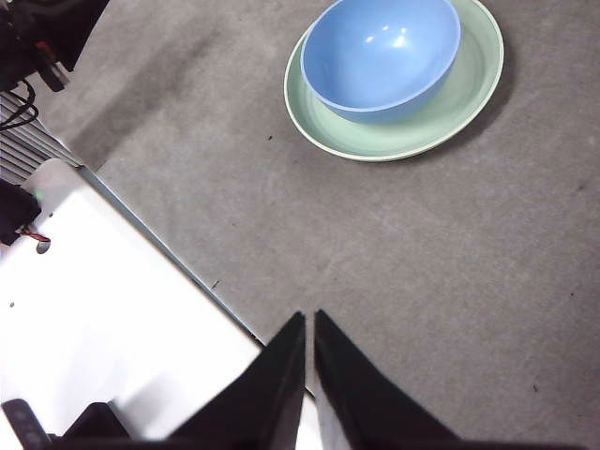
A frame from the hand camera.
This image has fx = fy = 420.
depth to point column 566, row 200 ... 32.4 cm
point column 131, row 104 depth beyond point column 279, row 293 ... 14.7 cm
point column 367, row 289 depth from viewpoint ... 34.7 cm
